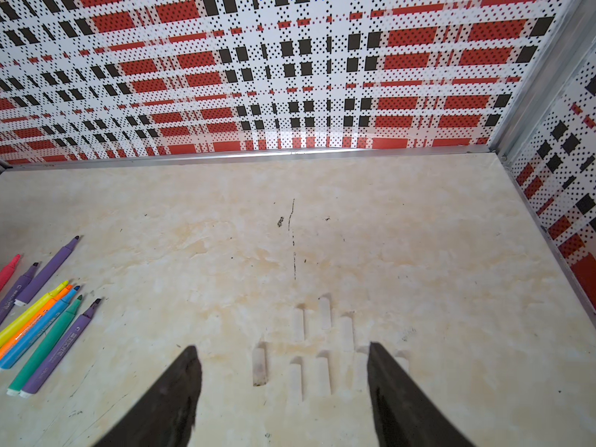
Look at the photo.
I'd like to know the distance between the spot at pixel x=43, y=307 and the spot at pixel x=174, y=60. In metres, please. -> 0.437
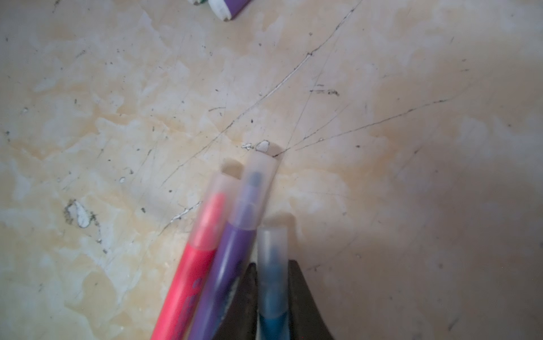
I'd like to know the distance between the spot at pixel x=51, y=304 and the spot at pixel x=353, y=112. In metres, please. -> 0.203
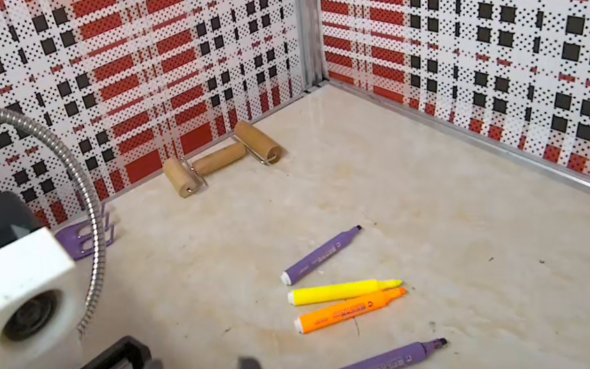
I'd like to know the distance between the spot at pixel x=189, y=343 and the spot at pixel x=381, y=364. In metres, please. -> 0.195
